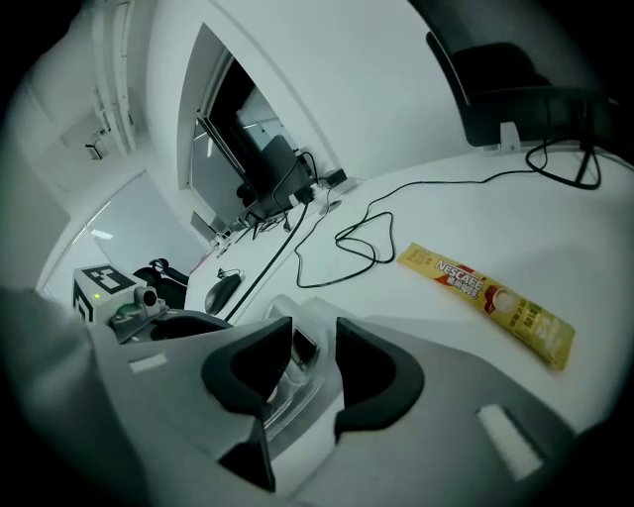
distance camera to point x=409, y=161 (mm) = 350
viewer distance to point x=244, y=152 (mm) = 908
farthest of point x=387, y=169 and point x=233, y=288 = point x=387, y=169
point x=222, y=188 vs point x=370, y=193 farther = point x=222, y=188
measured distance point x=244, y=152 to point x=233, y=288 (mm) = 1051
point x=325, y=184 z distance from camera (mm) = 387
